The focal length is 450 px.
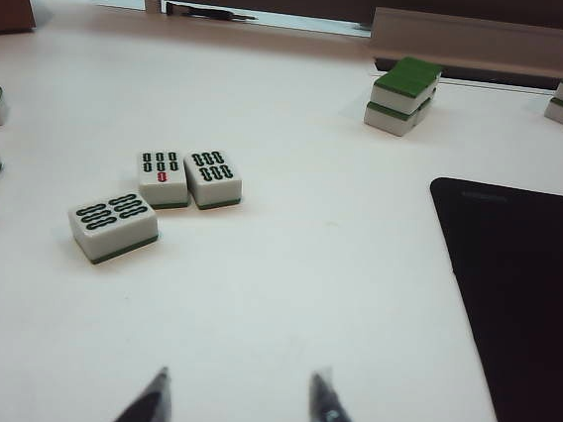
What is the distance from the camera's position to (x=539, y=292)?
0.948 ft

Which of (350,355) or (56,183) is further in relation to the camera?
(56,183)

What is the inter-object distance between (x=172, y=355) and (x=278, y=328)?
5.7 centimetres

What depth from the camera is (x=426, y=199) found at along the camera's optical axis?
0.363 meters

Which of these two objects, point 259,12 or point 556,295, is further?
point 259,12

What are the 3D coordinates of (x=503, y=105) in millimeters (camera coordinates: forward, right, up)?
(539, 264, 126)

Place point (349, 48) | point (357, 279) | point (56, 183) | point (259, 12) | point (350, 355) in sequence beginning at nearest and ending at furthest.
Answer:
point (350, 355), point (357, 279), point (56, 183), point (349, 48), point (259, 12)

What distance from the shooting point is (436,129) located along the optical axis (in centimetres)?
46.9

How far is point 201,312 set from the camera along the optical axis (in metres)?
0.250

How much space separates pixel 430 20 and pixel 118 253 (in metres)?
0.555

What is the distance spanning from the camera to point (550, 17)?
65.4cm

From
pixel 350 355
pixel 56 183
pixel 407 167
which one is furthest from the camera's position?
pixel 407 167

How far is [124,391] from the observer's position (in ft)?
0.689

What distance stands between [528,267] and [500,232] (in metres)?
0.037

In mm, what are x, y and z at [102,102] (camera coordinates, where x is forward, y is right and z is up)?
(435, -172, 104)

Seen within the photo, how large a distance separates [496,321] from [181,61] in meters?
0.438

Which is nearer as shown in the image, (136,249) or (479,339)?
(479,339)

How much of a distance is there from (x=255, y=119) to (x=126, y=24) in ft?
1.003

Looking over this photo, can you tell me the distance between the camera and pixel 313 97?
0.496m

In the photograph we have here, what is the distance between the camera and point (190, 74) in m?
0.510

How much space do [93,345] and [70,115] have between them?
256mm

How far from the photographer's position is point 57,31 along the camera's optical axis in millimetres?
571

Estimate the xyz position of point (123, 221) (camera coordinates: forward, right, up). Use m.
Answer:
(0.270, -0.094, -0.006)
